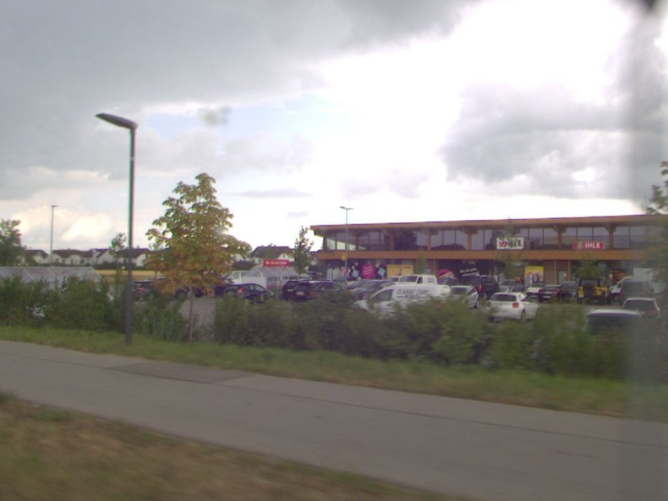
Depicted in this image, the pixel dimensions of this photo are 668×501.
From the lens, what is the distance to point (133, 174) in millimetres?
11319

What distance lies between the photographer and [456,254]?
69899 mm

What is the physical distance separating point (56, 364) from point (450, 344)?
627 centimetres

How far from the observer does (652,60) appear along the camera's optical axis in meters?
1.85

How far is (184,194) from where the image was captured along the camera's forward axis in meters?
18.9

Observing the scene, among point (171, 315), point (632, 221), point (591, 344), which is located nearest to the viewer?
point (591, 344)

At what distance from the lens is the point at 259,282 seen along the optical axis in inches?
1766

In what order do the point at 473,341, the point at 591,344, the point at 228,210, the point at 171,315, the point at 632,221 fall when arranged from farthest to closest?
the point at 632,221 → the point at 228,210 → the point at 171,315 → the point at 473,341 → the point at 591,344

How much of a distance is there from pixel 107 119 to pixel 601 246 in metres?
58.8

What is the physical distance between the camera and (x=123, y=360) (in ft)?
33.0

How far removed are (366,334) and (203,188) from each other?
7356 millimetres

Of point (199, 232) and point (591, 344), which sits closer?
point (591, 344)

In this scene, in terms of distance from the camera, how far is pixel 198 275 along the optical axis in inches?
685

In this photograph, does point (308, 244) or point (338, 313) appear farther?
point (308, 244)

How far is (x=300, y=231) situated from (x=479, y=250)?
32.5 metres

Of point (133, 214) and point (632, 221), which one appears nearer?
point (133, 214)

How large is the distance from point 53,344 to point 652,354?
35.0ft

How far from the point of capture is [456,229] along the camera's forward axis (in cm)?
7926

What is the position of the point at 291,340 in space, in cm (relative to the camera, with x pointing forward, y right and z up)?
(1525, -104, -215)

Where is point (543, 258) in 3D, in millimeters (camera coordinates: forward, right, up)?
(64111, 22381, -866)

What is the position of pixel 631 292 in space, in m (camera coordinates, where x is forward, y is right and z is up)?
(41.52, 20.75, -2.80)

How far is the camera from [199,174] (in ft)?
61.4

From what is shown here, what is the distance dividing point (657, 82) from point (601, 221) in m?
70.7
